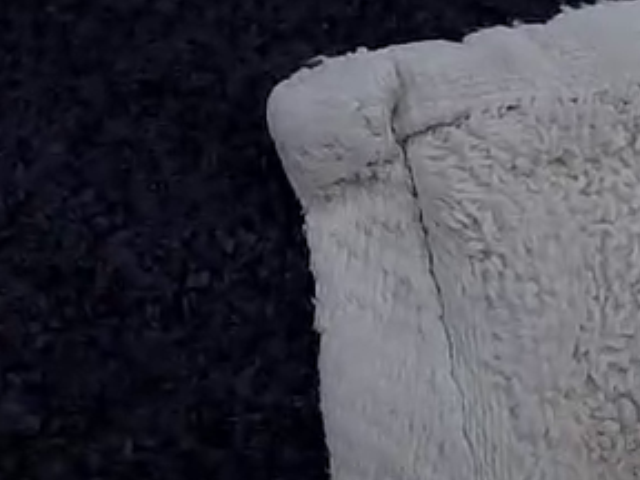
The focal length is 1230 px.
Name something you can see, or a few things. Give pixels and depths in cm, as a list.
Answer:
- towel (603, 250): 12.3 cm

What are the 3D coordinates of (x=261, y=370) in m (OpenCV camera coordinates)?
(-0.006, 0.013, 0.118)

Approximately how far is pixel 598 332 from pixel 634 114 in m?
0.025

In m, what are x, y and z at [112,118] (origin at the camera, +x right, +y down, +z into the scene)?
(-0.021, -0.012, 0.125)

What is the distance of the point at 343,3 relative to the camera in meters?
0.132

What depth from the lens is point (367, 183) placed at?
123 millimetres

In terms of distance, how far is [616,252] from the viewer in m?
0.123

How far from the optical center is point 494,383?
0.117 metres

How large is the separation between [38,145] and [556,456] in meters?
0.061

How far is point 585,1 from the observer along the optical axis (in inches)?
5.27

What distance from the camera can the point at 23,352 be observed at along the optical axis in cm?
11.6

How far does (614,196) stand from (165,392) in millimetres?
50

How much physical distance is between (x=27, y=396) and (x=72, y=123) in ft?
0.096

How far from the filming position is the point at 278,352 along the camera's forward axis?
0.118 meters

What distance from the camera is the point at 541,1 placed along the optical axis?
134 mm
